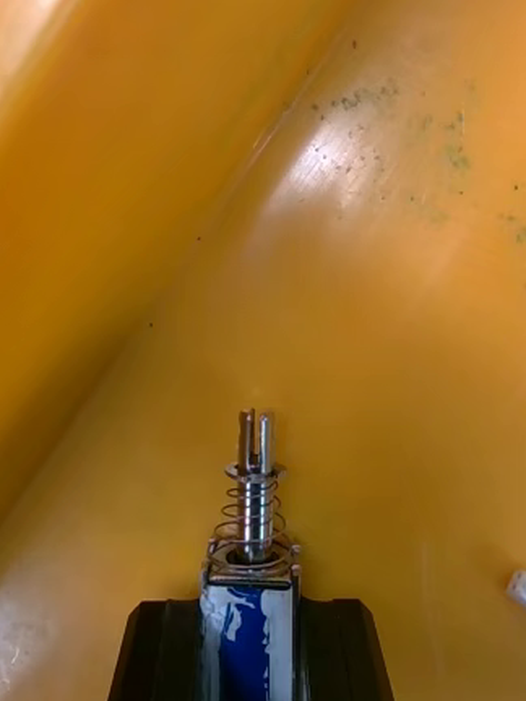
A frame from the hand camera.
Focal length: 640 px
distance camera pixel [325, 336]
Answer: 4.2 inches.
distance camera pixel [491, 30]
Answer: 3.9 inches.
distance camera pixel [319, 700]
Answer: 3.2 inches.
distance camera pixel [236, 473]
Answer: 4.1 inches.
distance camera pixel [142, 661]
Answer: 3.5 inches.
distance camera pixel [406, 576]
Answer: 4.3 inches.
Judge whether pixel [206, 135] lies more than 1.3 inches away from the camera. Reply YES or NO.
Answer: YES.
